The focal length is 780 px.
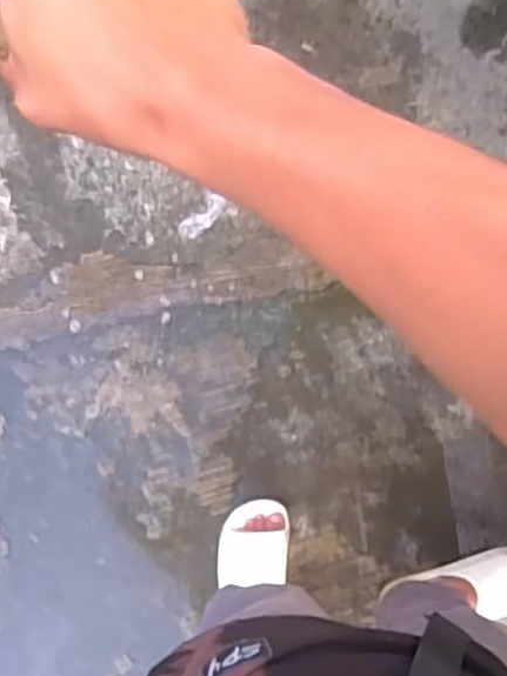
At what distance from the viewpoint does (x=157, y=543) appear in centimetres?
134.9

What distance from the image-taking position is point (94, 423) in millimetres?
1367

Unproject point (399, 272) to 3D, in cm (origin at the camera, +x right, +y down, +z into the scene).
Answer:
(4.9, -2.1, 26.1)

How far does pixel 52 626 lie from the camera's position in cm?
131.3

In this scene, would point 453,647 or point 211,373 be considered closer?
point 453,647

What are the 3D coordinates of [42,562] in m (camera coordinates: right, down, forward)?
(-0.352, 0.384, 1.320)

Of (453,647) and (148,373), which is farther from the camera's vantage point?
(148,373)

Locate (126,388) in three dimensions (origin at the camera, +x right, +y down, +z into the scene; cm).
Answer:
(-21.6, 9.5, 137.9)

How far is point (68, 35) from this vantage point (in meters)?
0.323

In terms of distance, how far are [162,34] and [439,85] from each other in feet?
4.353

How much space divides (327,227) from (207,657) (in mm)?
361

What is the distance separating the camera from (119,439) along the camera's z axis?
136.6 centimetres

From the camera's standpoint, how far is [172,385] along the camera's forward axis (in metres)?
1.386

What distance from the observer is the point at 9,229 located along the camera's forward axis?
56.24 inches

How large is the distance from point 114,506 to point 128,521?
0.117ft

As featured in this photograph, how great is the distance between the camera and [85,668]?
131.3 centimetres

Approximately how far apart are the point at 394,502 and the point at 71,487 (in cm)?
56.5

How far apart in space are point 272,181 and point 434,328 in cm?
8.0

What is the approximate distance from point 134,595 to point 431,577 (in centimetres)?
51.6

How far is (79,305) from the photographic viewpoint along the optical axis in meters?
1.409

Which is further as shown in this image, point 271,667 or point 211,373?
point 211,373
